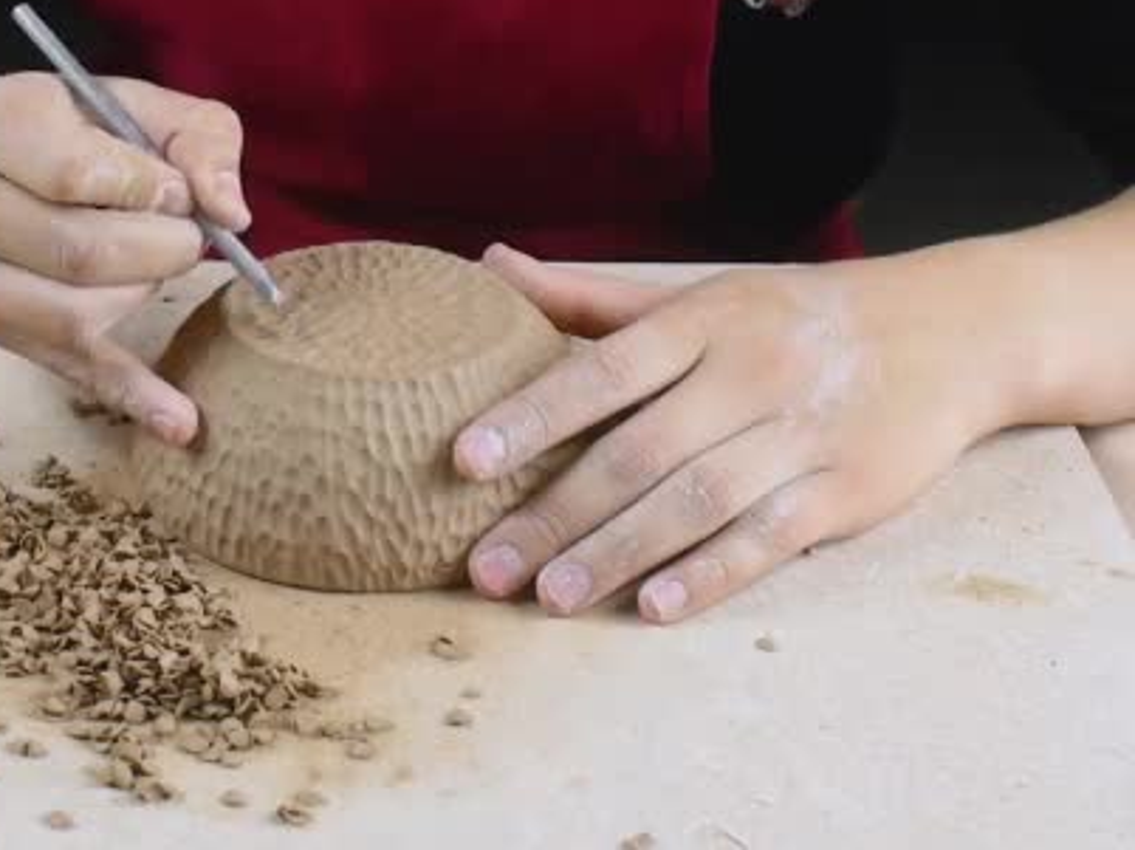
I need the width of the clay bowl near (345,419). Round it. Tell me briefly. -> Somewhere near 5 inches.
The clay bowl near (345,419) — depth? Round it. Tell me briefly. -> 38 inches.
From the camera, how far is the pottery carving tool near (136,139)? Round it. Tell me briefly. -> I'd say 39 inches.
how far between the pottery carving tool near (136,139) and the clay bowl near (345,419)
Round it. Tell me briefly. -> Straight line: 4 inches.
